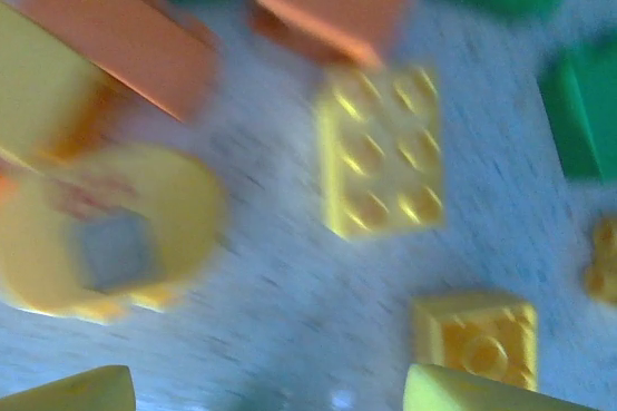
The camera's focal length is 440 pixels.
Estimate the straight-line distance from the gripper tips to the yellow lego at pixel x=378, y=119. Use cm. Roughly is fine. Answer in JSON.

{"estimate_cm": 8}

